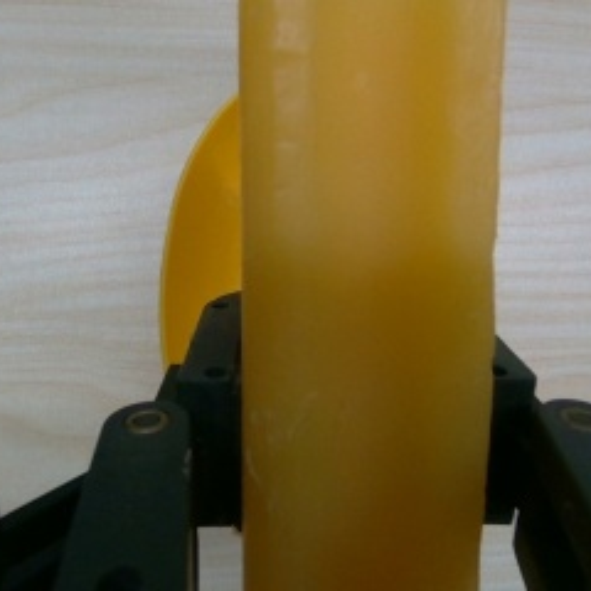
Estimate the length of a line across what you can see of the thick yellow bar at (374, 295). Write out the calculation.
Actual size ≈ 3.1 cm
Edges: (245, 295), (491, 295)
Apparent size = 491 - 245 = 246 px
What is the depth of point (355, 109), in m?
0.060
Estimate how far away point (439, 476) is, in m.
0.068
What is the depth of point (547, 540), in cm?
6.8
